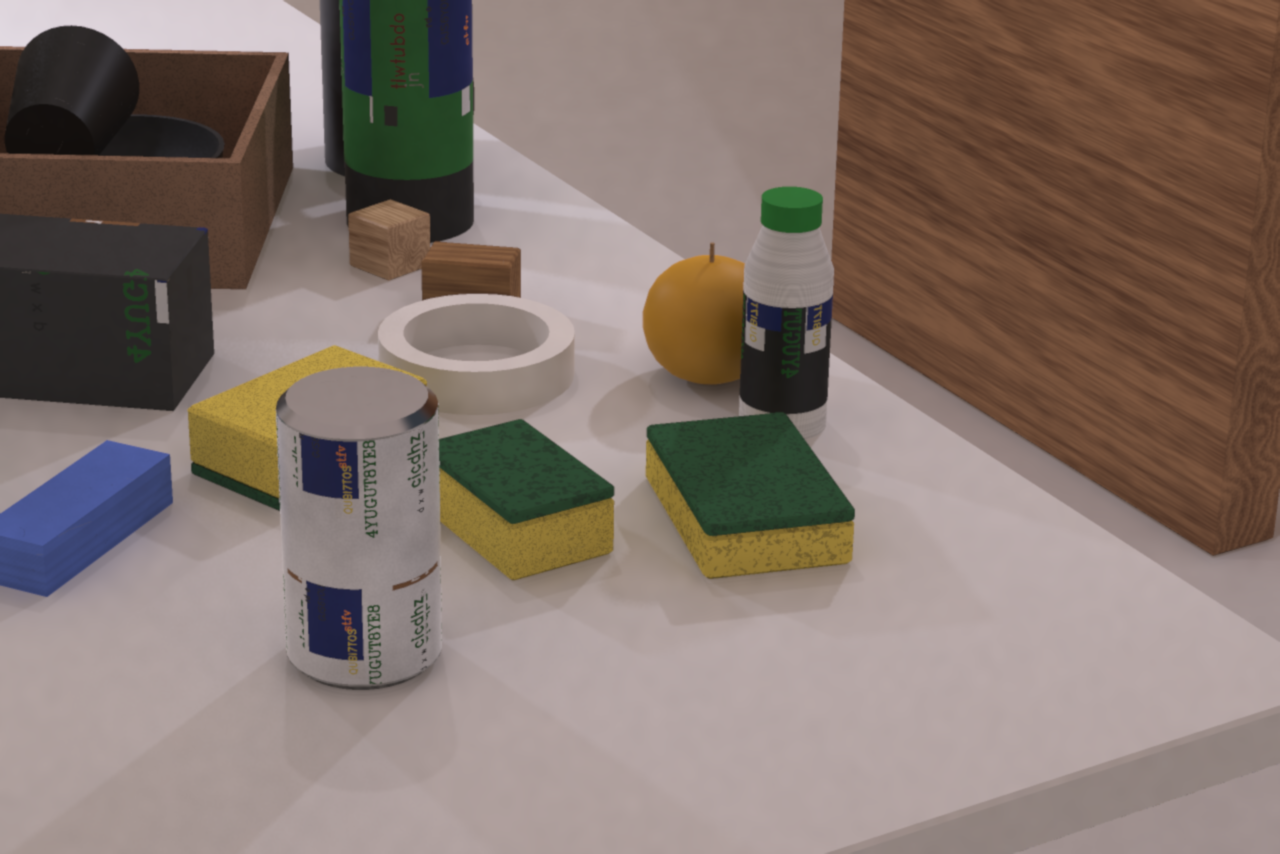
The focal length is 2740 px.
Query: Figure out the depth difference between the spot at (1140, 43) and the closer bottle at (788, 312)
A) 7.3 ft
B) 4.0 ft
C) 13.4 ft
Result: B) 4.0 ft
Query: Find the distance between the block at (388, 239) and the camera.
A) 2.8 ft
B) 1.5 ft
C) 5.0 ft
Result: C) 5.0 ft
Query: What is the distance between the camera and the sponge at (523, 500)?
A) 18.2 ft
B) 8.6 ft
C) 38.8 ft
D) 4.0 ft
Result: D) 4.0 ft
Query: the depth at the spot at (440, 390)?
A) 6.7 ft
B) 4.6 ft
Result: B) 4.6 ft
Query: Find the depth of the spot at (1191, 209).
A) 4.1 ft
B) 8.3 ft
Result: B) 8.3 ft
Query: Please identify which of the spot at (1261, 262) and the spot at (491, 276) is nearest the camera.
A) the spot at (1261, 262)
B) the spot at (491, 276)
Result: B) the spot at (491, 276)
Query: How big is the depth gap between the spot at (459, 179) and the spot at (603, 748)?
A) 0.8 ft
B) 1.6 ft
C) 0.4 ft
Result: B) 1.6 ft
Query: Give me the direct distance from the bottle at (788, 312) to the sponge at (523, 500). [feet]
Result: 0.6 ft.
